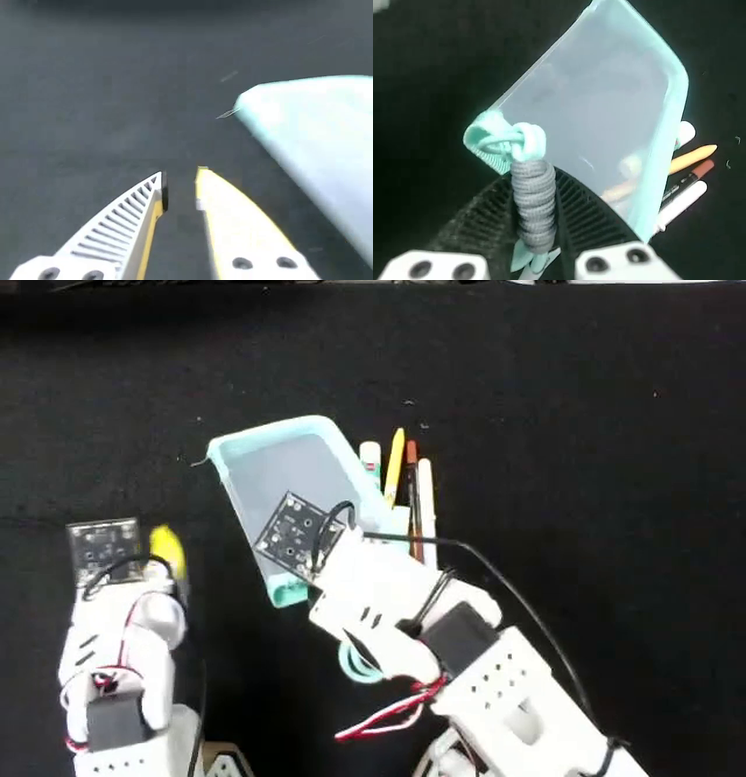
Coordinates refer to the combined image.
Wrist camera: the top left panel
How far from the point at 14,160 is the point at 232,73 in centimetres? Roughly is fine. Answer in JSON.
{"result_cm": 25}
How far is the point at 174,86 from me, looking through this camera in centimetres? Roughly is fine. Answer in JSON.
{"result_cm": 30}
Okay, the point at 85,216 versus the point at 232,73: which one's closer to the camera? Answer in JSON.
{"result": "point at 85,216"}
Camera-wise, the point at 14,229 or the point at 32,79, which is closer? Answer in JSON.
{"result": "point at 14,229"}
Determine whether the point at 14,160 is positioned at a distance of less than 10 cm from the camera. Answer in JSON.
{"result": false}
